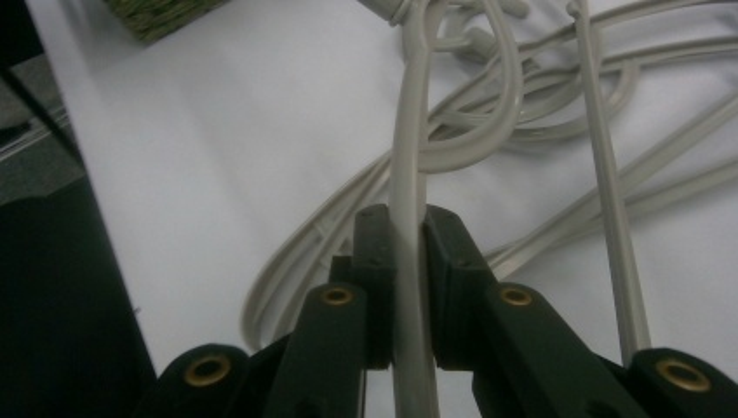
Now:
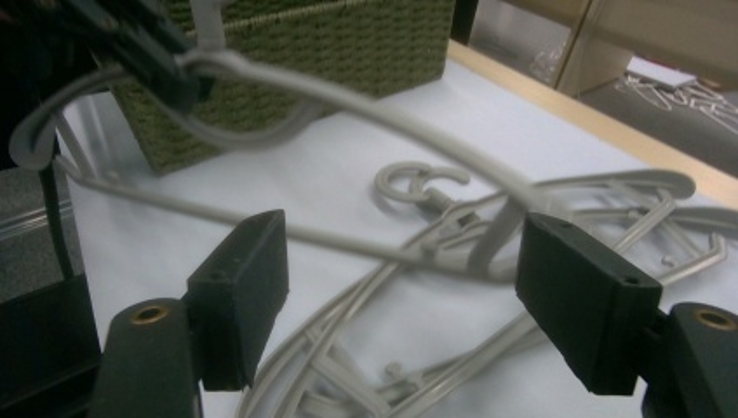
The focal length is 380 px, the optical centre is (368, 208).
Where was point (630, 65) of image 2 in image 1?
out of view
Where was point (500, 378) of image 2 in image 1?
[548, 270]
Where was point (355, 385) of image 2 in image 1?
hidden
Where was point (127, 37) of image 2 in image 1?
moved
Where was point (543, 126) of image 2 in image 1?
out of view
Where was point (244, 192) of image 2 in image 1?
[241, 57]
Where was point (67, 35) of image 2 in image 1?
moved
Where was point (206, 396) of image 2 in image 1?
[218, 291]
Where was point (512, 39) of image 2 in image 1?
out of view
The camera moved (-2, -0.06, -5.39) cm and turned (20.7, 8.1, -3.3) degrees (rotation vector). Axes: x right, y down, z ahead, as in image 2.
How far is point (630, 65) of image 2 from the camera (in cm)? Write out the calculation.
Match in image 1: out of view, so can't triangulate
Estimated depth ≈ 205.7 cm
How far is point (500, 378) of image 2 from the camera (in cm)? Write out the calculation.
Match in image 1: (548, 270)
Lens distortion: small
Without the rotation = (548, 270) rotated by (-20.7, -8.1, 3.3) degrees = (497, 429)
Shift in y = 429 − 378 = 51 px
Pixels from centre = 429 − 208 = 221 px
Depth = (focal length × move down − pixels from centre × move ahead) ÷ shift = (380 × (-0.06) − 221 × (-5.39)) ÷ 51 = (-22.8 − (-1191.19)) ÷ 51 = 1168.39 ÷ 51 = 22.9 cm
